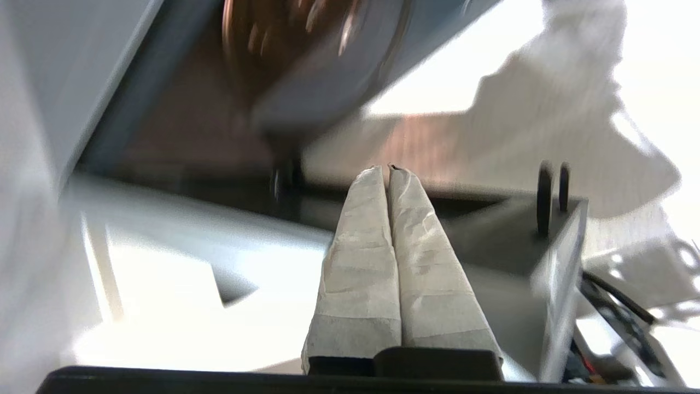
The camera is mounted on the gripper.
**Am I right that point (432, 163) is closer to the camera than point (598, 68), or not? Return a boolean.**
False

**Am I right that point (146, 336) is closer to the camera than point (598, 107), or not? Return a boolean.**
False

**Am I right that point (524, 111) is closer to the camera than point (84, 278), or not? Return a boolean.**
True

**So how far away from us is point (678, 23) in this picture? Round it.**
27 cm.

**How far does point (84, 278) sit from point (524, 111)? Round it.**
108 cm.

